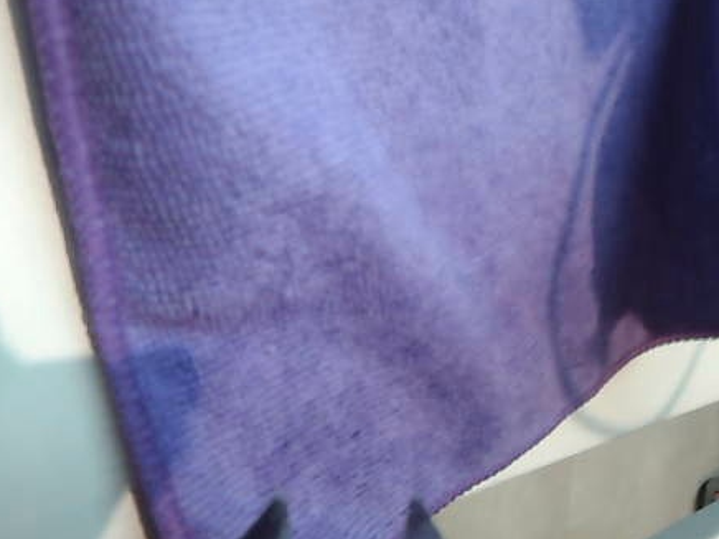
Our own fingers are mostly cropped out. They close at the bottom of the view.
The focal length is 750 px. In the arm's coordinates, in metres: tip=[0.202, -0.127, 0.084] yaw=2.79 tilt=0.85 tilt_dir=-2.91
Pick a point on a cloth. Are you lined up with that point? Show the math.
Cloth: pixel (432, 121)
Where the gripper would land, going straight down: (138, 409)
Offset right in the picture ~ 0.071 m
Offset up in the picture ~ 0.058 m
Picture right, in the arm's axes = (cos(yaw), sin(yaw)) = (cos(2.79), sin(2.79)) = (-0.939, 0.344)
Picture up, in the arm's axes = (-sin(yaw), cos(yaw)) = (-0.344, -0.939)
Move = offset right * picture right + offset up * picture up = 0.071 * (-0.939, 0.344) + 0.058 * (-0.344, -0.939) = (-0.087, -0.030) m
New position = tip + move = (0.202, -0.127) + (-0.087, -0.030) = (0.115, -0.157) m
Distance to move = sqrt((-0.087)**2 + (-0.030)**2) = 0.092 m
Lined up (within 0.02 m)? 0.092 >= 0.02, so no
